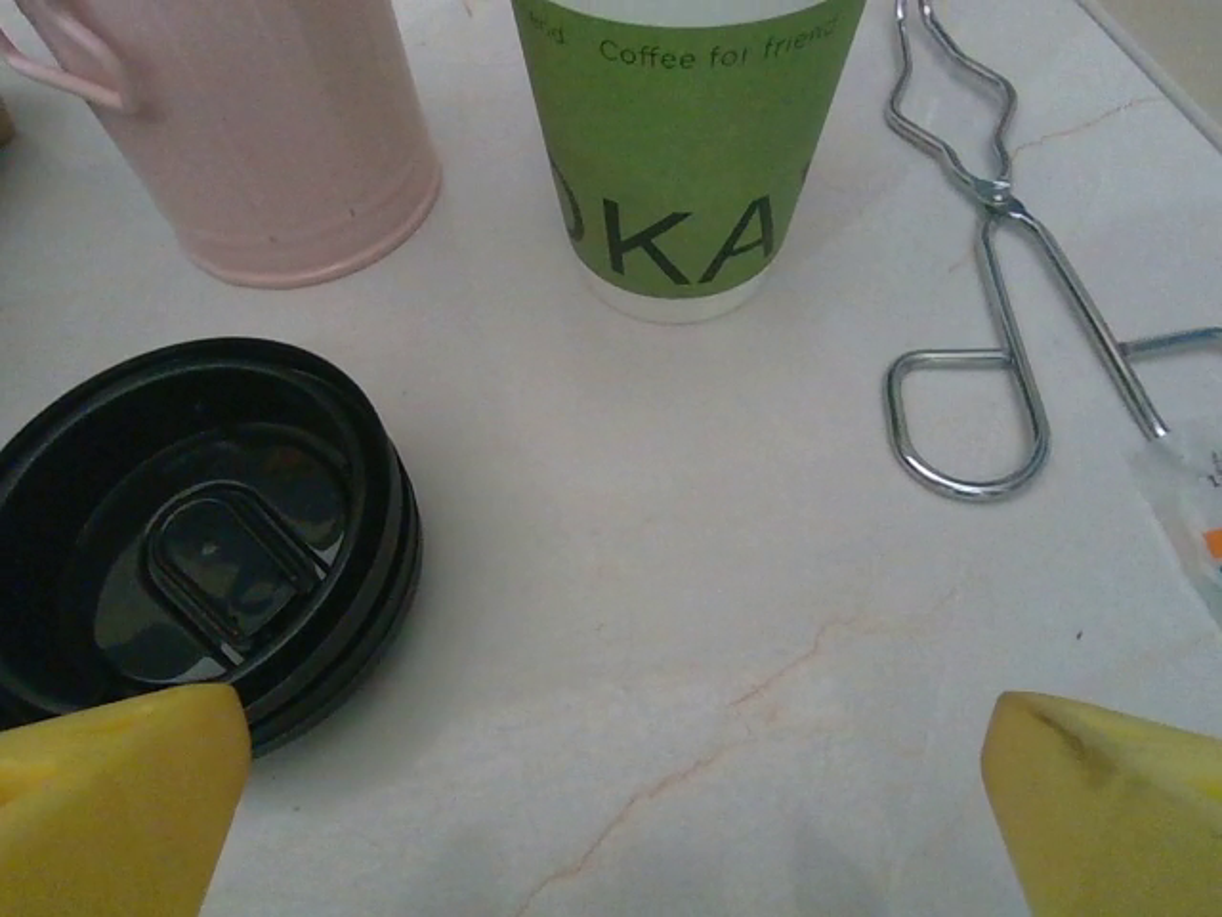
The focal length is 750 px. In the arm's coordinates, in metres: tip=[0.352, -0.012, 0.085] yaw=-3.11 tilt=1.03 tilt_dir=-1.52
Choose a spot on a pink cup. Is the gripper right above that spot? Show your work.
Pink cup: at (264, 119)
Going straight down, the gripper lands at: (629, 806)
Gap right in the image ≈ -0.090 m
Gap up in the image ≈ 0.152 m
Image right, in the arm's axes = (cos(yaw), sin(yaw)) = (cos(-3.11), sin(-3.11)) = (-1.000, -0.032)
Image up, in the arm's axes = (-sin(yaw), cos(yaw)) = (0.032, -1.000)
Move = gap right * image right + gap up * image up = -0.090 * (-1.000, -0.032) + 0.152 * (0.032, -1.000) = (0.095, -0.149) m
New position = tip + move = (0.352, -0.012) + (0.095, -0.149) = (0.447, -0.161) m
Length of the move = sqrt(0.095^2 + (-0.149)^2) = 0.177 m
Lined up (within 0.02 m)? 0.177 >= 0.02, so no
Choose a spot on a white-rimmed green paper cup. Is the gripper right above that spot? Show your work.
White-rimmed green paper cup: at (680, 106)
Going straight down, the gripper lands at: (629, 806)
Gap right in the image ≈ 0.014 m
Gap up in the image ≈ 0.121 m
Image right, in the arm's axes = (cos(yaw), sin(yaw)) = (cos(-3.11), sin(-3.11)) = (-1.000, -0.032)
Image up, in the arm's axes = (-sin(yaw), cos(yaw)) = (0.032, -1.000)
Move = gap right * image right + gap up * image up = 0.014 * (-1.000, -0.032) + 0.121 * (0.032, -1.000) = (-0.010, -0.121) m
New position = tip + move = (0.352, -0.012) + (-0.010, -0.121) = (0.342, -0.133) m
Length of the move = sqrt((-0.010)^2 + (-0.121)^2) = 0.121 m
Lined up (within 0.02 m)? 0.121 >= 0.02, so no
